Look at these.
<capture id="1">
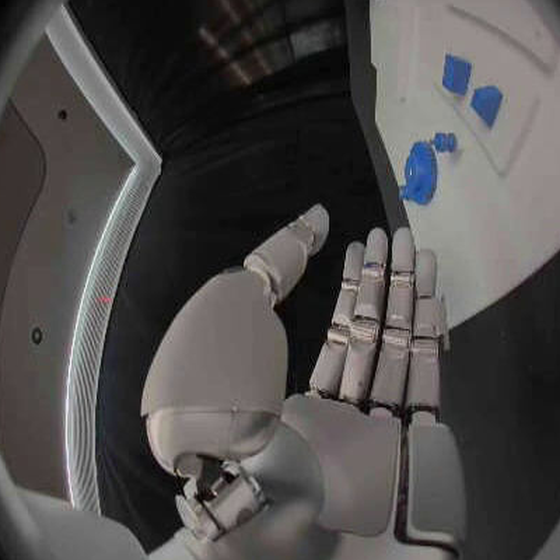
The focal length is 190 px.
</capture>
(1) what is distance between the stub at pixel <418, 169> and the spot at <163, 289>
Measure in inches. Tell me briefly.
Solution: Approximately 39.7 inches.
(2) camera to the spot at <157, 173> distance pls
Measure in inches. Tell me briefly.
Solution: The depth is 45.2 inches.
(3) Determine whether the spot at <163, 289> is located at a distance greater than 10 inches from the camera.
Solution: yes
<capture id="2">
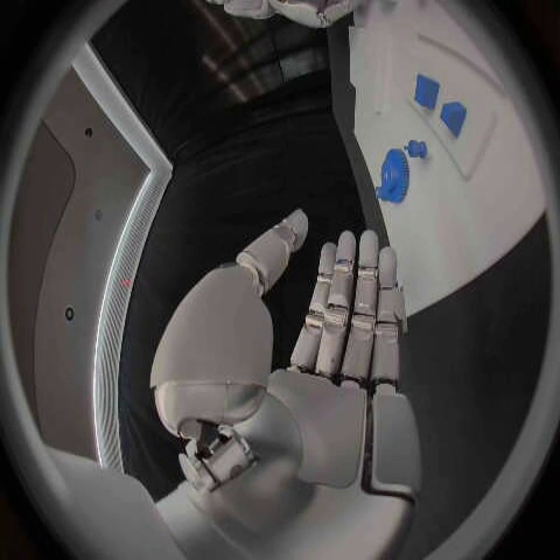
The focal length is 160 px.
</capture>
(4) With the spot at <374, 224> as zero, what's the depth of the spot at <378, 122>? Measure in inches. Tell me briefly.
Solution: Just about -4.8 inches.
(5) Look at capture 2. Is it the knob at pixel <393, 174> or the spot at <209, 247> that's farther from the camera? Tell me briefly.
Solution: The more distant is the spot at <209, 247>.
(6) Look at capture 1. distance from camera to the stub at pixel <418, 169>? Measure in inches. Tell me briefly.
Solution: Estimated at 5.8 inches.
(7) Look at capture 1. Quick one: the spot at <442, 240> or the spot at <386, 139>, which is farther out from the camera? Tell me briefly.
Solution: It would be the spot at <386, 139>.
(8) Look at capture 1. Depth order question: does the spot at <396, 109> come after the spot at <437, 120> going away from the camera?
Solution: yes
